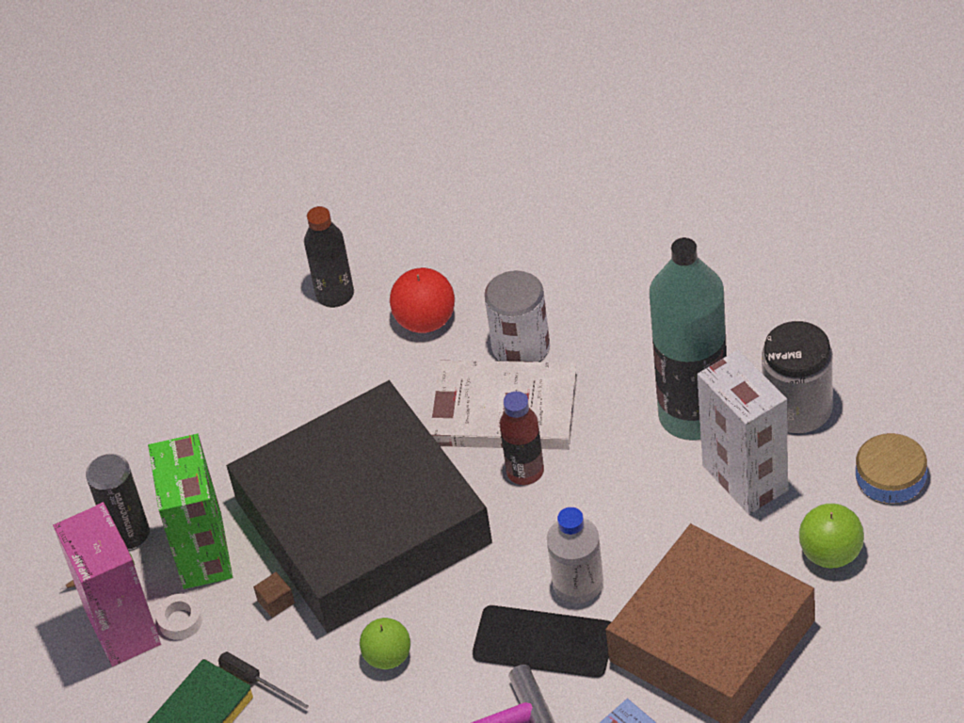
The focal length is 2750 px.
(1) Guess how far the spot at (111, 587) is from the lens.
A: 21.04 m
B: 5.91 m
C: 11.16 m
D: 3.14 m
Solution: D
(2) What's the as-the-crow-flies distance from the can at (891, 468) to the phone at (542, 641)?
A: 0.47 m
B: 0.23 m
Solution: A
(3) In this picture, how far from the camera is the phone at (542, 641)?
A: 2.08 m
B: 3.20 m
Solution: B
